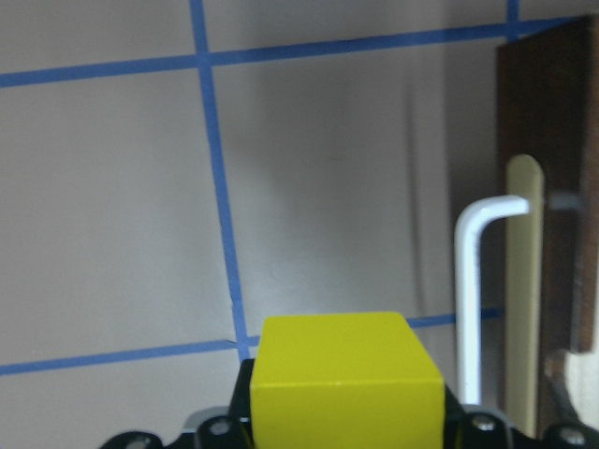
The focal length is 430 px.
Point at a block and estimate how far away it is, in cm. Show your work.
Position in the image: (348, 381)
Opposite edges: (252, 380), (443, 380)
Size in pixels = 443 - 252 = 191 px
Physical size: about 5.0 cm
Depth = focal length * physical size / size in pixels = 430 * 5.0 / 191 = 11.3 cm
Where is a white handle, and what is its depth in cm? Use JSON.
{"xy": [481, 212], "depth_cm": 21.3}
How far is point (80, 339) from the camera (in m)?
0.38
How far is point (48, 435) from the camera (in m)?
0.40
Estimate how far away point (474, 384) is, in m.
0.24
